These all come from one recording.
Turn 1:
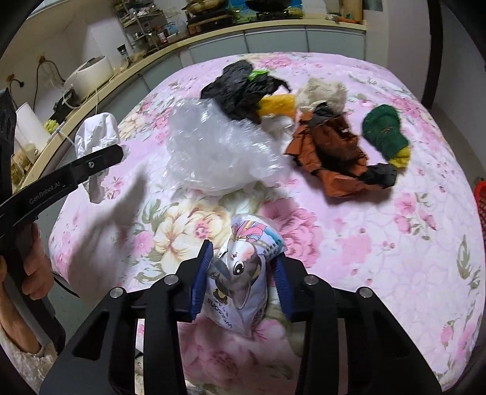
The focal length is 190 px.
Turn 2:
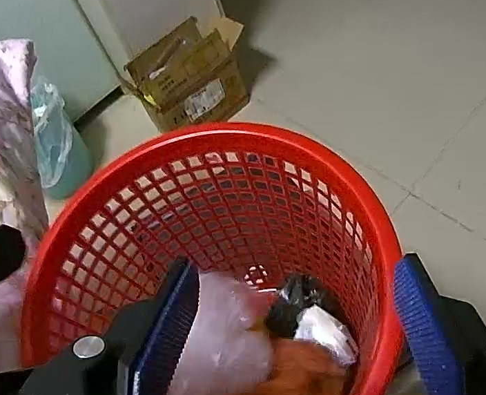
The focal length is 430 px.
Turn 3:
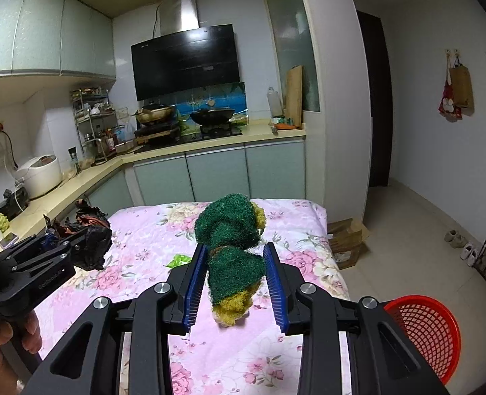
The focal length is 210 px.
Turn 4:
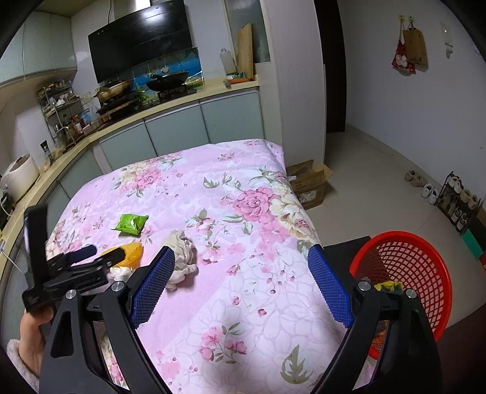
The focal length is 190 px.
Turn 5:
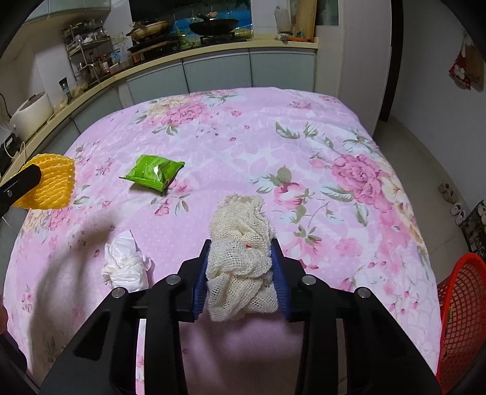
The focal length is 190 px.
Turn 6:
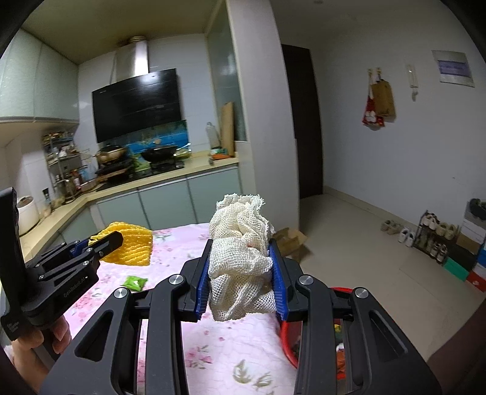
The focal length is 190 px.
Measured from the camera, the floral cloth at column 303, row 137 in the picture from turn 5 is 22 cm away.
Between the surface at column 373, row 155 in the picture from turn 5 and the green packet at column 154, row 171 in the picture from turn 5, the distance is 26 cm.
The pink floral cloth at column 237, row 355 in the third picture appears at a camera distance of 22 cm.
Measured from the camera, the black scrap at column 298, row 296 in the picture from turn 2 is 31 cm away.
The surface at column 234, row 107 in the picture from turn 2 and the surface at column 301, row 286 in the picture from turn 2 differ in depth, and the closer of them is the surface at column 301, row 286 in the picture from turn 2.
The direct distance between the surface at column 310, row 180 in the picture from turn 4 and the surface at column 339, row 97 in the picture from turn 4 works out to 155 cm.
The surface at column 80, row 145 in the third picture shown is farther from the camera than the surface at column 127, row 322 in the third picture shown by 110 cm.
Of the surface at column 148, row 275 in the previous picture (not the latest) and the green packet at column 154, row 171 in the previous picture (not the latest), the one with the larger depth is the green packet at column 154, row 171 in the previous picture (not the latest).
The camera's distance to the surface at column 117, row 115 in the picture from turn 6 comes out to 127 cm.
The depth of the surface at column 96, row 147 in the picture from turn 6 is 135 cm.
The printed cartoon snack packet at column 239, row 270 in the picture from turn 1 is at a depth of 9 cm.
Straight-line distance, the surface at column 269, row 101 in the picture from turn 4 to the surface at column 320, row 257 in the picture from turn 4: 108 cm.
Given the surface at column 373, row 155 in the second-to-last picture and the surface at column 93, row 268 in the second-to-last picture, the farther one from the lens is the surface at column 373, row 155 in the second-to-last picture.
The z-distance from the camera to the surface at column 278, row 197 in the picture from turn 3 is 140 cm.
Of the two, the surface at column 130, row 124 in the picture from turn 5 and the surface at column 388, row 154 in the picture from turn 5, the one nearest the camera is the surface at column 130, row 124 in the picture from turn 5.
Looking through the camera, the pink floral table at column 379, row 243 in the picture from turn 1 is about 11 cm away.
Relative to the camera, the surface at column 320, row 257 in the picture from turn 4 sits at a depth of 10 cm.
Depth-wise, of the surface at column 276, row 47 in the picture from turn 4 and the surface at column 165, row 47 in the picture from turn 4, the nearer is the surface at column 276, row 47 in the picture from turn 4.
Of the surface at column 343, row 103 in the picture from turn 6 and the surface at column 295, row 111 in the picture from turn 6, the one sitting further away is the surface at column 295, row 111 in the picture from turn 6.
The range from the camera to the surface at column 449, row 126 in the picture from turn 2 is 99 cm.
